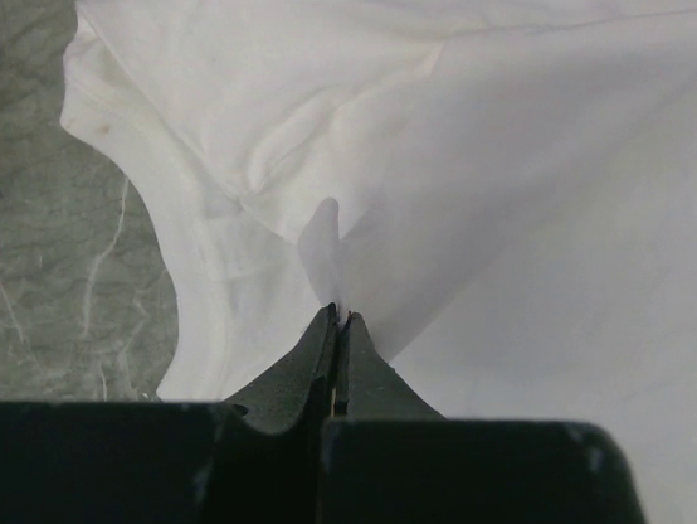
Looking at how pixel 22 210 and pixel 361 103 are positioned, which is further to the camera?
pixel 22 210

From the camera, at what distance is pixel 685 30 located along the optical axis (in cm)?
20.1

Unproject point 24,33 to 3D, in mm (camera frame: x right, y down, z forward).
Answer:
(-143, -101, 220)

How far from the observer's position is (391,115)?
0.222 m

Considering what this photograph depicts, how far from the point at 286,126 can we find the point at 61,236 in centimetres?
12.6

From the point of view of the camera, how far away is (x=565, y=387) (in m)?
0.254

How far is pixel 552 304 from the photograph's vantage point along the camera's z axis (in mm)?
242

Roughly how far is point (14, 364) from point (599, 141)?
0.316m

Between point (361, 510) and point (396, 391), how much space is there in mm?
58

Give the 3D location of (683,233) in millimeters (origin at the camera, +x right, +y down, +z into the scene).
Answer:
(161, -14, 229)

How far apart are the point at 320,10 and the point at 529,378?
0.666ft

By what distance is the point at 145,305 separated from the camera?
253mm

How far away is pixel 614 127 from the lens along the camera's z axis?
21.6 cm

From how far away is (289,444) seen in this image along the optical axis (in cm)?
4.7

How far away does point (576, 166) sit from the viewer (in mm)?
222

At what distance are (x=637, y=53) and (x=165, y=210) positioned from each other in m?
0.223

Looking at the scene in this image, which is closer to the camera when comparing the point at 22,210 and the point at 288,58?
the point at 288,58

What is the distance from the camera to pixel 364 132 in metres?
0.225

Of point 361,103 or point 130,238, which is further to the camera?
point 130,238

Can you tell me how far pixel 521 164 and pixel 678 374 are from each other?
0.467ft

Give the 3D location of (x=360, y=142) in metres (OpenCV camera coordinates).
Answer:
(0.006, -0.054, 0.226)
